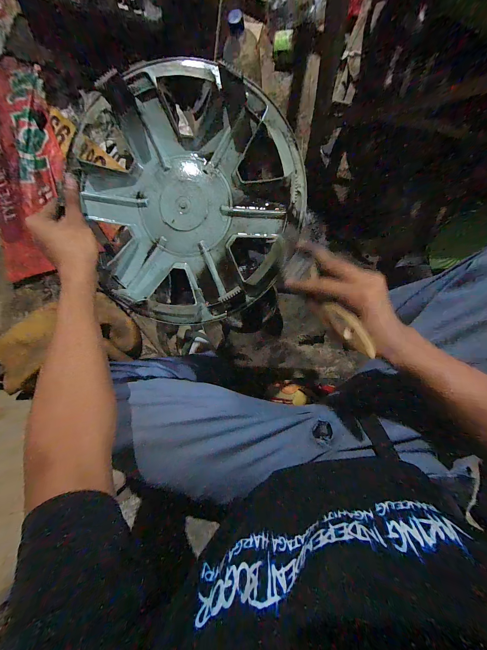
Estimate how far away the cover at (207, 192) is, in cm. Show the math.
Endpoints: (189, 57), (189, 324)
Actual size ~ 39.5 cm
Apparent size = 324 - 57 = 267 px
Focal length ~ 230 px
Distance from the camera = focal length * actual size / apparent size = 230 * 39.5 / 267 = 34.0 cm
